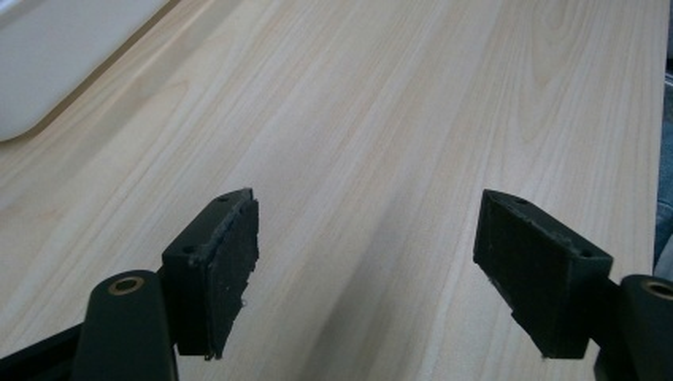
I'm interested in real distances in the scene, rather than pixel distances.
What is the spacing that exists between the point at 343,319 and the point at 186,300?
80 mm

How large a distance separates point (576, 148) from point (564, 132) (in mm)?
11

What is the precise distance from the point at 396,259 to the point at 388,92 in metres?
0.09

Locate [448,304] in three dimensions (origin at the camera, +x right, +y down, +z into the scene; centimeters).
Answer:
(4.6, 4.6, 14.1)

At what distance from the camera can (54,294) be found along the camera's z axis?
0.13 meters

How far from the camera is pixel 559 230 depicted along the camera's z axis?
73mm

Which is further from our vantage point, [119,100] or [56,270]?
[119,100]

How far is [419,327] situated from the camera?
136 mm

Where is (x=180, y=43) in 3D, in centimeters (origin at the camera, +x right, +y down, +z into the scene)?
(-8.4, -7.9, 18.5)

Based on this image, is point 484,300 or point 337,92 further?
point 337,92

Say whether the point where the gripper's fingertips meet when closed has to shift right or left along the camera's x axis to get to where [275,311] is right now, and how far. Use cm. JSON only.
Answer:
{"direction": "left", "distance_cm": 3.3}

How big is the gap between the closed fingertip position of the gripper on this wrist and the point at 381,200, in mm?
45

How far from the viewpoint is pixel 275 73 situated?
18.2 cm

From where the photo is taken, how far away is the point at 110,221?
143 millimetres

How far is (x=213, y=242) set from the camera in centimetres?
7.2

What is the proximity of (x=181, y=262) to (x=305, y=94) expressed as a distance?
0.13 metres

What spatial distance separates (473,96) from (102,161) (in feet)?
0.61

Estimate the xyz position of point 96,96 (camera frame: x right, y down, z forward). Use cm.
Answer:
(-11.7, -4.6, 16.7)

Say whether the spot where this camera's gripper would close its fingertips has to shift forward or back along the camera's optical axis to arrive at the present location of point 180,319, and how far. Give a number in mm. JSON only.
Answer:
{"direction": "back", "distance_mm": 45}

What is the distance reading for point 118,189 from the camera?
0.487ft

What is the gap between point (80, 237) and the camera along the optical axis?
13.9 centimetres

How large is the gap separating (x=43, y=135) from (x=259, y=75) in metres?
0.10

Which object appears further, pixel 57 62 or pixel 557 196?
pixel 557 196

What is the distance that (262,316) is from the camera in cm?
13.3

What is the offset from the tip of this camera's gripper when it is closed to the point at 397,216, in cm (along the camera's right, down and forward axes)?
(1.8, 0.4, 4.1)
